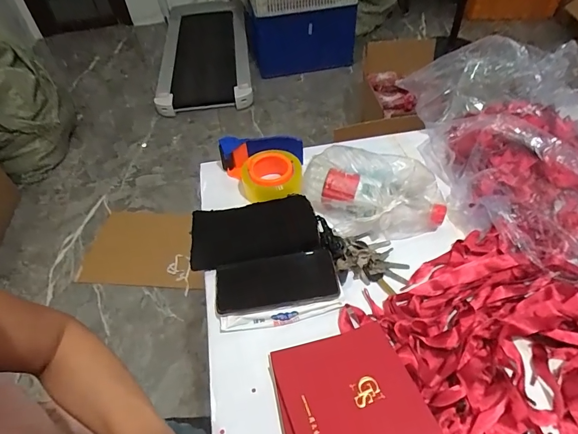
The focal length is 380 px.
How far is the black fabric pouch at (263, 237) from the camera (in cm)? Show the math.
Edge pixels: (191, 242), (316, 221)
True size ~ 20.1 cm
Size in the image = sqrt((316 - 191)**2 + (242 - 221)**2) = 127 px
Depth = focal length * true size / size in the image = 380 * 20.1 / 127 = 60.1 cm
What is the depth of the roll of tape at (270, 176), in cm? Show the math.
Edge pixels: (239, 178), (302, 177)
True size ~ 10.9 cm
Size in the image = sqrt((302 - 239)**2 + (178 - 177)**2) = 63 px
Depth = focal length * true size / size in the image = 380 * 10.9 / 63 = 65.7 cm
